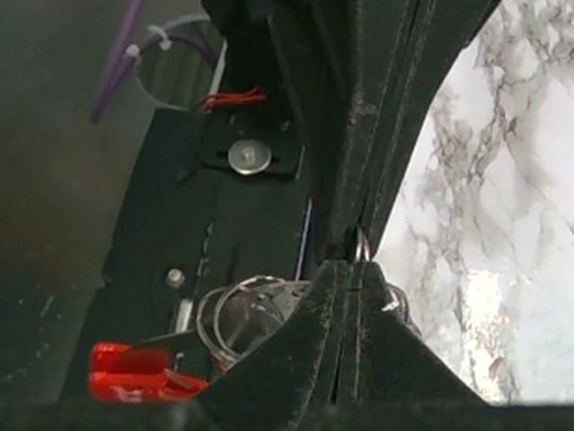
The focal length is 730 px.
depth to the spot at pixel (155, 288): 18.8 inches
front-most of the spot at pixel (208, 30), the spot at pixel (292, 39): the spot at pixel (292, 39)
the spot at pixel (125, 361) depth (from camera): 8.3 inches
